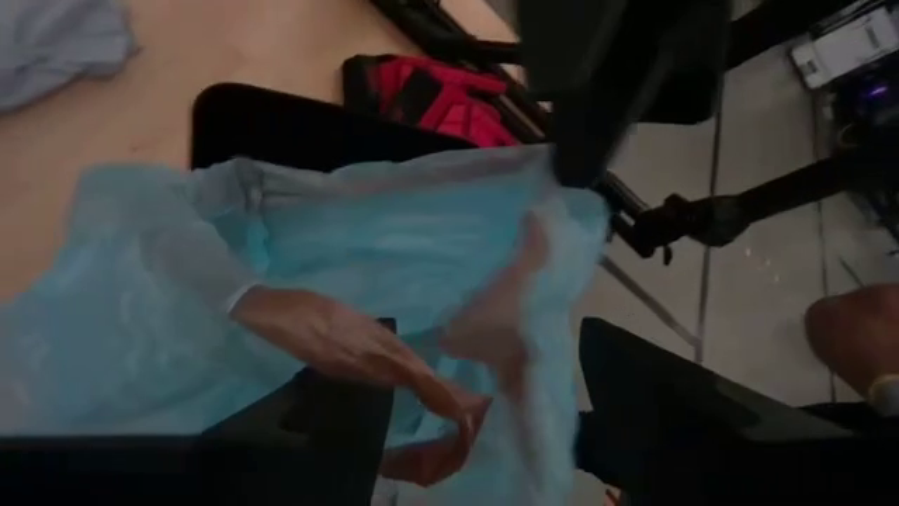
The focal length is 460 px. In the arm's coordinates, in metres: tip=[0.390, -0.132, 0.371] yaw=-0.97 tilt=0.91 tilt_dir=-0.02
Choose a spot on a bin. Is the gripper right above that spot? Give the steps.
Bin: pixel (311, 134)
Where the gripper would land: (210, 397)
Error right in the picture: about -0.007 m (as if seen from straight overhead; perspective puts the point's pixel right of the landing spot)
Error up in the picture: about 0.137 m
Picture right, in the arm's axes = (cos(yaw), sin(yaw)) = (cos(-0.97), sin(-0.97)) = (0.565, -0.825)
Picture up, in the arm's axes = (-sin(yaw), cos(yaw)) = (0.825, 0.565)
Move = error right * picture right + error up * picture up = -0.007 * (0.565, -0.825) + 0.137 * (0.825, 0.565) = (0.109, 0.083) m
New position = tip + move = (0.390, -0.132) + (0.109, 0.083) = (0.499, -0.049) m
Length of the move = sqrt(0.109^2 + 0.083^2) = 0.137 m
Lined up (within 0.02 m)? 0.137 >= 0.02, so no
